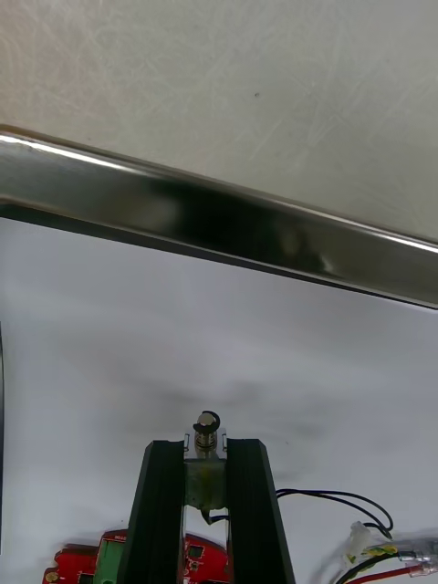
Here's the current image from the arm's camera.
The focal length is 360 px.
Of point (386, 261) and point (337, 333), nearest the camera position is point (386, 261).
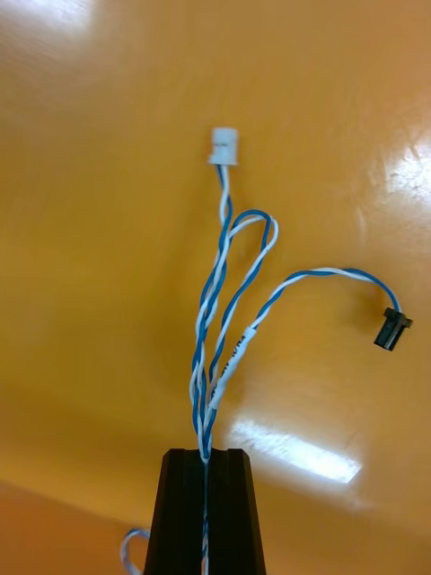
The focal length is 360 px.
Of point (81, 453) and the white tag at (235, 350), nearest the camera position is the white tag at (235, 350).
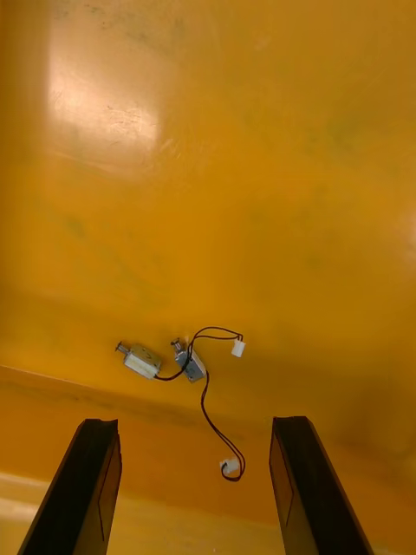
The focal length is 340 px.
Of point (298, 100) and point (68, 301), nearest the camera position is point (298, 100).
